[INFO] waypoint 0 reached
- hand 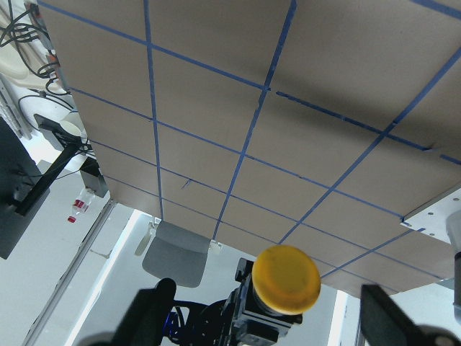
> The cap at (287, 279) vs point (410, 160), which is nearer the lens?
The cap at (287, 279)
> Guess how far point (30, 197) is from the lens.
Approx. 46.2 inches
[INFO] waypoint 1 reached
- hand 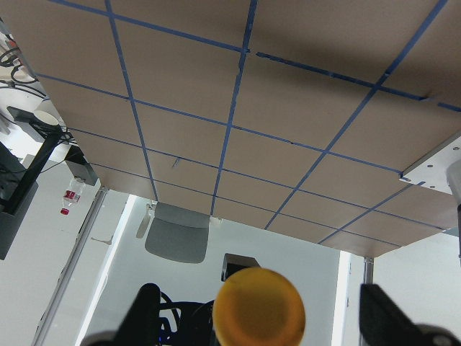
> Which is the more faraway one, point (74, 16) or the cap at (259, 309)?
Point (74, 16)
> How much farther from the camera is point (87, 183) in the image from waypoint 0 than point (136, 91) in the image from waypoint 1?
26.5 inches
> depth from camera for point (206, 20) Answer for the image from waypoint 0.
Approx. 22.0 inches
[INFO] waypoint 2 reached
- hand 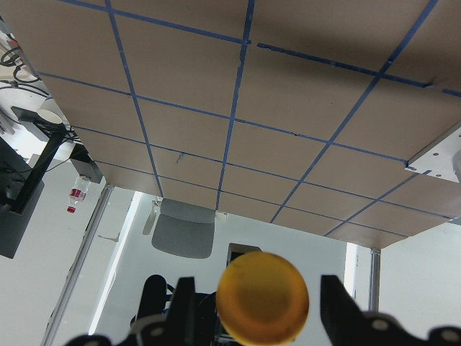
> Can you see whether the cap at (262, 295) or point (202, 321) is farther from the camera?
Point (202, 321)
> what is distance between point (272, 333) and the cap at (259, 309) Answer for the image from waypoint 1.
Approx. 0.5 inches
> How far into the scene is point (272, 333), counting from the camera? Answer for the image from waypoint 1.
Approx. 6.3 inches
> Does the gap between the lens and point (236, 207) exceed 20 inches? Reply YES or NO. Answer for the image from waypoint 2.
YES
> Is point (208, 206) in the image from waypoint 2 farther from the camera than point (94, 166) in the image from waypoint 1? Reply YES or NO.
YES
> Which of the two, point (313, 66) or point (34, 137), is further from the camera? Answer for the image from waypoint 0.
Point (34, 137)
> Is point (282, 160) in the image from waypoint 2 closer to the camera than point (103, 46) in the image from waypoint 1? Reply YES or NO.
NO
